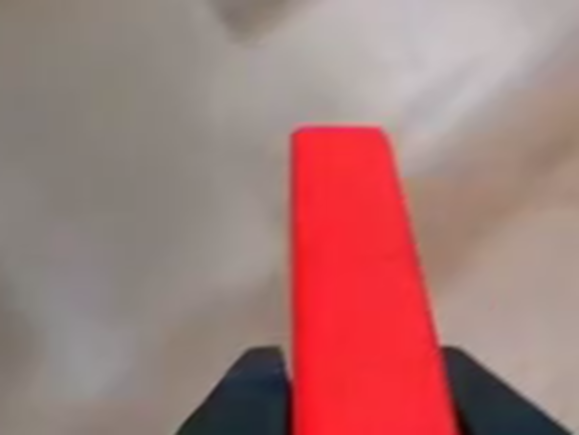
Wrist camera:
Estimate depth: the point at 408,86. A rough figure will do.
270mm

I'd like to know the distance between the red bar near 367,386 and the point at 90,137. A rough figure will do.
143mm

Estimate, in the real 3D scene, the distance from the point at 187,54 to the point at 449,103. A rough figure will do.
88mm

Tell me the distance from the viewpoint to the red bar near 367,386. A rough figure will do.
86mm

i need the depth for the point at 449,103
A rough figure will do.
277mm

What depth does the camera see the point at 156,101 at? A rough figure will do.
225mm

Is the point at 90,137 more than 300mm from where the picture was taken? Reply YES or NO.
NO

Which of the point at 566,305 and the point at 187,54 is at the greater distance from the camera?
the point at 566,305

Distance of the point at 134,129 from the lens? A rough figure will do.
220mm

